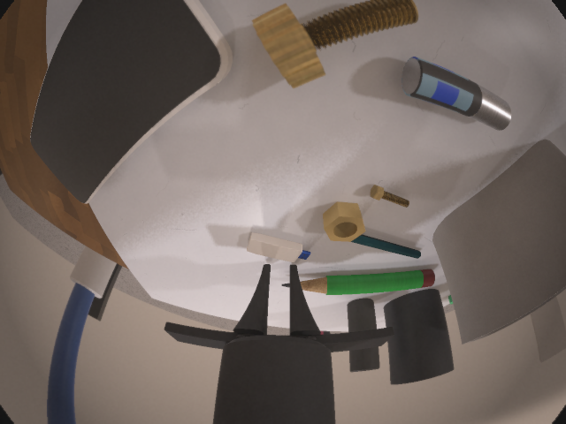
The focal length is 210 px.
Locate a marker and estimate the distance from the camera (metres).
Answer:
(370, 283), 0.146 metres

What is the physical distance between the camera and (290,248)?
12.5 cm

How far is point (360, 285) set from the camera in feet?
0.481

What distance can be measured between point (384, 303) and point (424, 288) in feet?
0.168

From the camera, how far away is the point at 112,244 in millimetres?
160

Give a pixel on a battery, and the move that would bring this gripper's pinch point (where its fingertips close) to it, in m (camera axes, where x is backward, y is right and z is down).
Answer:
[454, 93], offset (0.103, 0.057, -0.077)

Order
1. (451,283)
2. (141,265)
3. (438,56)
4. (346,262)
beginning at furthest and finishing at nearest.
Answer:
(141,265), (346,262), (451,283), (438,56)

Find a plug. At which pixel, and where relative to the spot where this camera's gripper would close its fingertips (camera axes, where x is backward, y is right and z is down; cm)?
(276,247), offset (2.3, -0.2, -1.8)

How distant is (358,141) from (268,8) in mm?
60

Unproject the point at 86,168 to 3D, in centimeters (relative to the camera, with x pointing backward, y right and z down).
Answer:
(-8.3, -11.3, -2.5)

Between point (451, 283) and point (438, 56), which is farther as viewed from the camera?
point (451, 283)

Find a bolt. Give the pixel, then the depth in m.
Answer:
[380, 193], 0.089 m

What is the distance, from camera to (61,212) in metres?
0.134

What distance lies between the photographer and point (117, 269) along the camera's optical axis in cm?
106.5

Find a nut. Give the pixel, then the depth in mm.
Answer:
(342, 215), 96 mm

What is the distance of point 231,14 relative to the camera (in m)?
0.046

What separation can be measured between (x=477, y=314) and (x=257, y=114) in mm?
137

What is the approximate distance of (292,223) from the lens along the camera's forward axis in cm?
11.7

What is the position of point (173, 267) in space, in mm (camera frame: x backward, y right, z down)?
(-174, -101, 51)

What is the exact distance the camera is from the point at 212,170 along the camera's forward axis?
3.69 inches

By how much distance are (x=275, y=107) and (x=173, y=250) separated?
0.135m

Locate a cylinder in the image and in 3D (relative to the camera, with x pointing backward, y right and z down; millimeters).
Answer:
(362, 321), at (-179, 77, 108)
